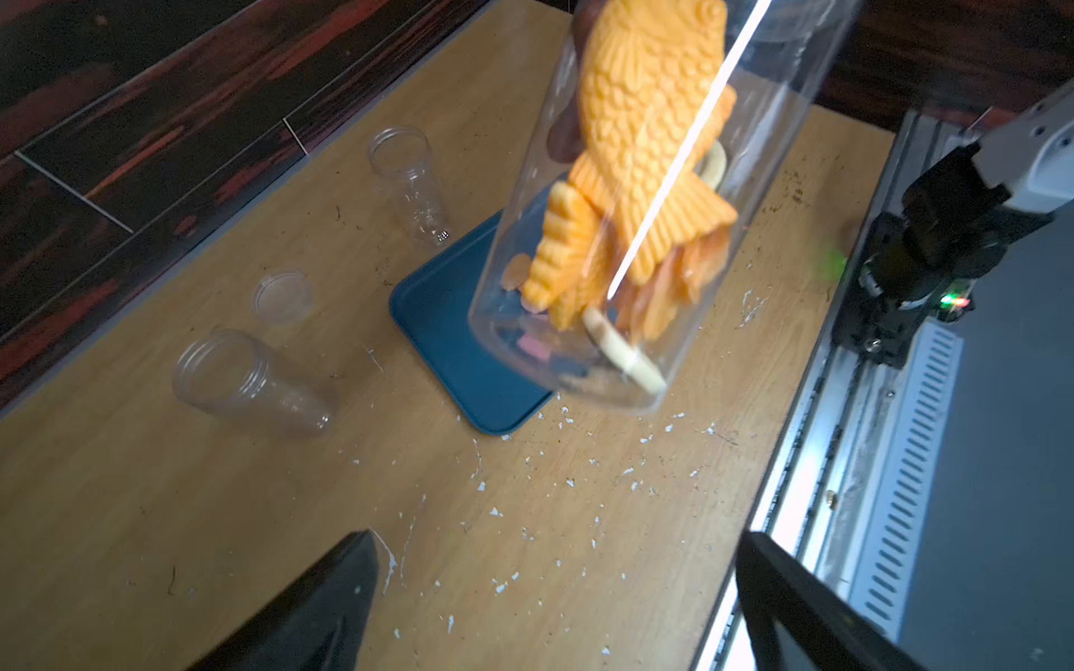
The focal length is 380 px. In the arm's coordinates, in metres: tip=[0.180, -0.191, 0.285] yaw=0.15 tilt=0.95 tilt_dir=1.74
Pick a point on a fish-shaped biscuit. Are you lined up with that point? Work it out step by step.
Fish-shaped biscuit: at (651, 134)
Spot straight below the gripper: (559, 550)
Error right in the image ≈ 0.024 m
Error up in the image ≈ 0.077 m
Image right, in the arm's axes = (cos(yaw), sin(yaw)) = (cos(0.15), sin(0.15)) = (0.989, 0.149)
Image up, in the arm's axes = (-sin(yaw), cos(yaw)) = (-0.149, 0.989)
Move = error right × image right + error up × image up = 0.024 × (0.989, 0.149) + 0.077 × (-0.149, 0.989) = (0.012, 0.080) m
New position = tip + move = (0.180, -0.191) + (0.012, 0.080) = (0.192, -0.111) m
Length of the move = √(0.012² + 0.080²) = 0.081 m
Lined up (within 0.02 m)? 0.081 ≥ 0.02, so no
